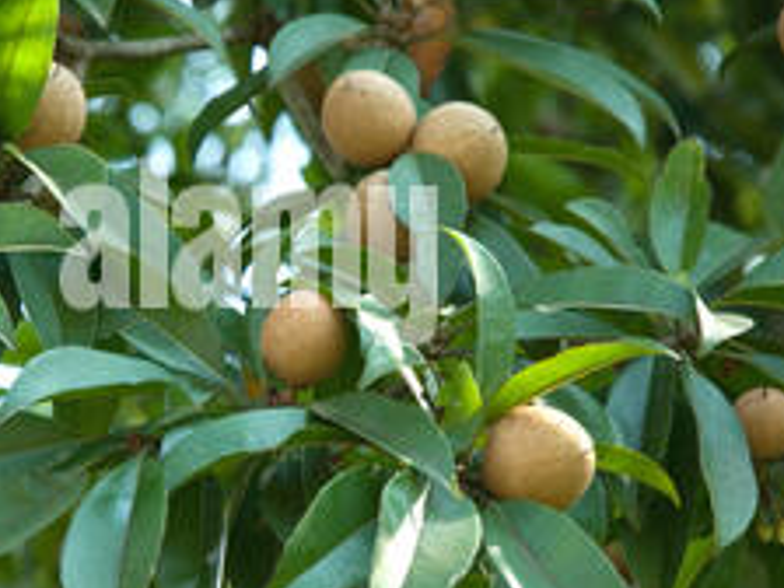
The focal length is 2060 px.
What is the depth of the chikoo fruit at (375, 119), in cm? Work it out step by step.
Edge pixels: (368, 69), (368, 169)
Actual size ~ 7.7 cm
Size in pixels = 169 - 69 = 100 px
Distance = focal length * actual size / size in pixels = 2060 * 7.7 / 100 = 158.6 cm
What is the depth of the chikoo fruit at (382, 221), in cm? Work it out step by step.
Edge pixels: (366, 175), (398, 262)
Actual size ~ 6.8 cm
Size in pixels = sqrt((398 - 366)**2 + (262 - 175)**2) = 93 px
Distance = focal length * actual size / size in pixels = 2060 * 6.8 / 93 = 150.6 cm
